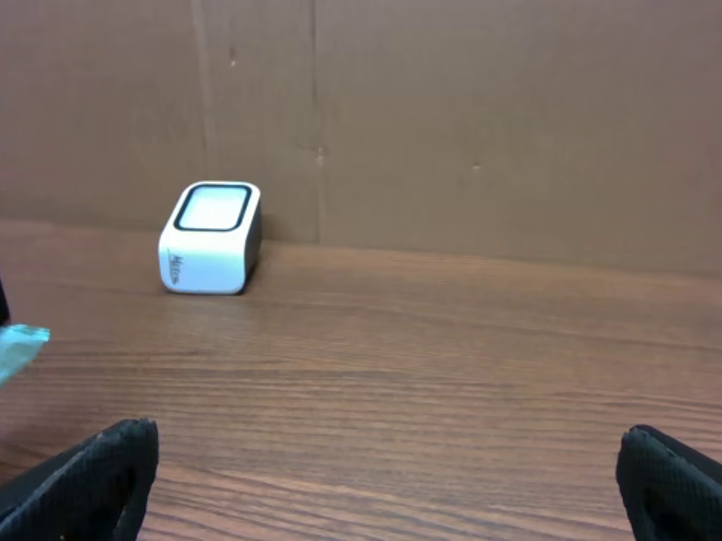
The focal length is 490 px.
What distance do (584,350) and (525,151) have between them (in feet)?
0.81

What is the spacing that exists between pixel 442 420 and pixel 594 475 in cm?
10.6

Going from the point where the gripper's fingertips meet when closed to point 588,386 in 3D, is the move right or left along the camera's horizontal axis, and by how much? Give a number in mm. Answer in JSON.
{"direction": "right", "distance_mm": 181}

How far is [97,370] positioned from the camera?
0.41 metres

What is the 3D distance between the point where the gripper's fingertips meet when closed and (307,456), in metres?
0.25

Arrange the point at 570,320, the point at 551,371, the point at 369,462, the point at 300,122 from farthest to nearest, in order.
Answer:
the point at 300,122, the point at 570,320, the point at 551,371, the point at 369,462

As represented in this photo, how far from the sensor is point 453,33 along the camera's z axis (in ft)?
1.70

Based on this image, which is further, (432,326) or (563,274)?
(563,274)

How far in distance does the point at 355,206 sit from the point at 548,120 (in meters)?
0.25

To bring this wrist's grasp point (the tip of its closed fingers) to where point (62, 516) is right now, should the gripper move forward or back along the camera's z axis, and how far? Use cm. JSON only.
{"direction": "back", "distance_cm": 2.2}

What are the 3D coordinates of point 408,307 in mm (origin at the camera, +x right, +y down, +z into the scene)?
(50, 38, 502)

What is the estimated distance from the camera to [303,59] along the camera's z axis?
56.3 centimetres

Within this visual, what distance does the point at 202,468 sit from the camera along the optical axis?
31.9 centimetres

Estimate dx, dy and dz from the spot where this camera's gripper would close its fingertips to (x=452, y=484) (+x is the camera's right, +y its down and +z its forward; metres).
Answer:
(0.053, 0.100, 0.209)

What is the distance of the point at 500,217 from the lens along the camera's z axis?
59.5 centimetres

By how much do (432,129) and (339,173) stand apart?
127mm

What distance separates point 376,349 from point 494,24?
0.36m

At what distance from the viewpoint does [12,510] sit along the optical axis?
2.53 inches

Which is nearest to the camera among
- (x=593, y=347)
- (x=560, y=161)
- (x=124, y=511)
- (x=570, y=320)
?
(x=124, y=511)

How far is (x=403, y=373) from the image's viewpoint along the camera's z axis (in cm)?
40.6

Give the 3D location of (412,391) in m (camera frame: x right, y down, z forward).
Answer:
(0.042, 0.096, 0.384)

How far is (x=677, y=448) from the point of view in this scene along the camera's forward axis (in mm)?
76

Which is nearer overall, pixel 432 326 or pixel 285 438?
pixel 285 438

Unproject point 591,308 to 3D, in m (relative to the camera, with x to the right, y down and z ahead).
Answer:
(0.243, 0.040, 0.500)

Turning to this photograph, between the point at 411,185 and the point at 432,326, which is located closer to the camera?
the point at 432,326

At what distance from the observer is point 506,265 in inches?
23.61

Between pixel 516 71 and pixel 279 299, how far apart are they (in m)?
0.36
